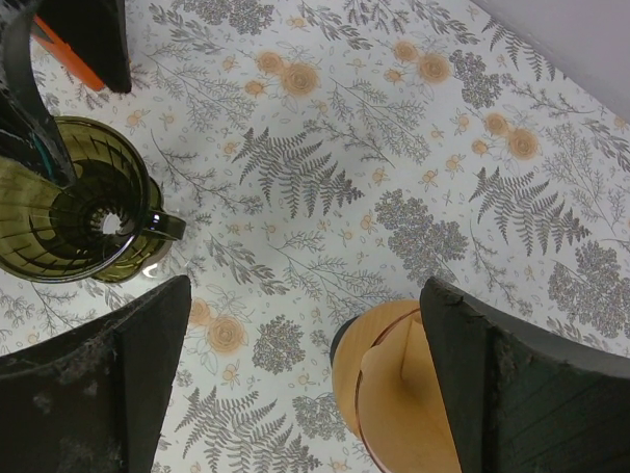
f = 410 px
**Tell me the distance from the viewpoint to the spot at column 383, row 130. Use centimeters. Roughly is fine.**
50

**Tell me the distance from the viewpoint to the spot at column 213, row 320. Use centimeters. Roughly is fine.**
44

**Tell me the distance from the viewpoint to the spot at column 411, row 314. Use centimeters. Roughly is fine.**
25

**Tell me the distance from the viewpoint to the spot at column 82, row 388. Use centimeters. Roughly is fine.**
8

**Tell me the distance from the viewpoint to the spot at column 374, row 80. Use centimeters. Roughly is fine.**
51

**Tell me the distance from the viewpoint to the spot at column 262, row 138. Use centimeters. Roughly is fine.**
48

